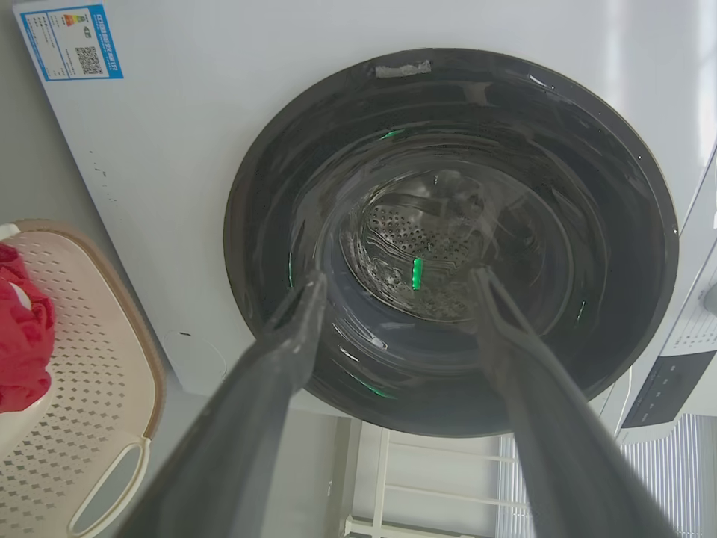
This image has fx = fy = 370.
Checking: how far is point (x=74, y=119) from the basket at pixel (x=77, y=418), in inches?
Estimated: 14.4 inches.
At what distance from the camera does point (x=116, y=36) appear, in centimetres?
Close to 39.3 centimetres.
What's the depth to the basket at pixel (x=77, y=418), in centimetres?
That's 48.9 centimetres.
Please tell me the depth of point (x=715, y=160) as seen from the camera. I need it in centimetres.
31.6 centimetres, roughly.
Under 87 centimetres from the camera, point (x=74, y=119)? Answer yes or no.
yes
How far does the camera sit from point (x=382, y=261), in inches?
It's about 19.4 inches away.
